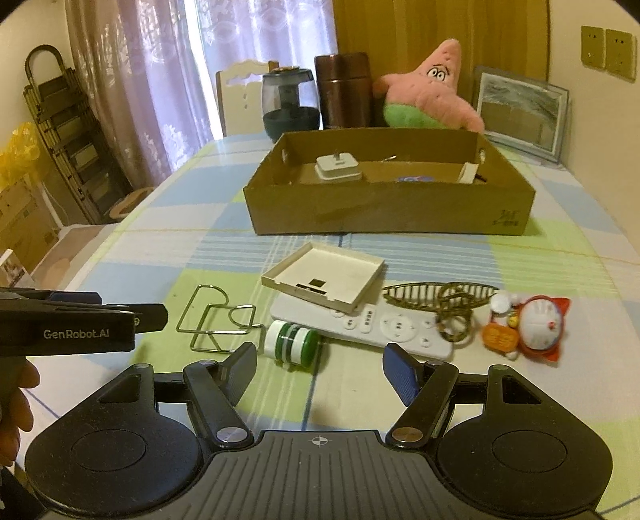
Input: With fake shallow focus locked on the nearest part of the scene, which of the green-and-white jar or the pink star plush would look crisper?
Output: The green-and-white jar.
Input: Is this statement true or false: the white remote is not to the left of the red-and-white cat figurine?
Output: False.
Input: Which edge of the image, left or right, should be trimmed inward to remove the white plug adapter while keeping the red-and-white cat figurine?
Output: Left.
Input: Suppose I flip the picture like a mirror. Where does the green-and-white jar land relative to the pink star plush: left or right?
Output: Right.
Input: Is the sign of range_to(the white remote) minus range_to(the pink star plush) negative or positive?
Output: Negative.
Input: Reading the image from its top edge downward, does the white plug adapter come before the green-and-white jar?
Output: Yes.
